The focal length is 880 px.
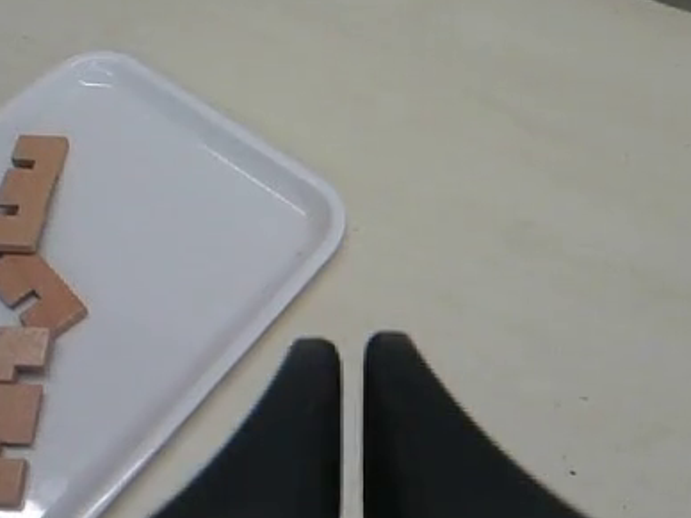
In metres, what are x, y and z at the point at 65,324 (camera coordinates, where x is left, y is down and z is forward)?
(0.130, 0.030, 0.407)

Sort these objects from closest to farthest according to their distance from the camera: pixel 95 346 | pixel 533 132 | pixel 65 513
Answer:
1. pixel 65 513
2. pixel 95 346
3. pixel 533 132

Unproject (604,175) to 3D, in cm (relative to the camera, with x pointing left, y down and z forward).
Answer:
(-14.0, -4.6, 48.0)

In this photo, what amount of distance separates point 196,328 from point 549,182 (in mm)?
203

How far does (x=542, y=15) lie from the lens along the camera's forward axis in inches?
21.42

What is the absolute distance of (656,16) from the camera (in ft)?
1.800

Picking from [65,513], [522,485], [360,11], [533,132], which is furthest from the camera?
[360,11]

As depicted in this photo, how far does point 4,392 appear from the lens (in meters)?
0.388

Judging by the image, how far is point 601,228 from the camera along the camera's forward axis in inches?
18.15

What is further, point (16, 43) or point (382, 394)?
point (16, 43)

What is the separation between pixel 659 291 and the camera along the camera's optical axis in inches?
17.48

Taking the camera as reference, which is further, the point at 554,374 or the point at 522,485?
the point at 554,374

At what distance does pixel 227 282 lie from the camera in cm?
42.9

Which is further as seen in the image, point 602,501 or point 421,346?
point 421,346

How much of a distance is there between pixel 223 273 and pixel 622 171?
0.732 feet

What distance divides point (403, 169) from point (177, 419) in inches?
7.10

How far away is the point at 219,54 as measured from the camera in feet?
1.678

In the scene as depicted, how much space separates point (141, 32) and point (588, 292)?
0.971ft

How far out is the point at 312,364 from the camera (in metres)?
0.106

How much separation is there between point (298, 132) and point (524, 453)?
0.206 m

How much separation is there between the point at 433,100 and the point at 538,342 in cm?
15.7

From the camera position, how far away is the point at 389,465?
0.088 meters

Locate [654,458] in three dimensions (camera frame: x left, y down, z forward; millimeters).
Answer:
(-135, 87, 398)
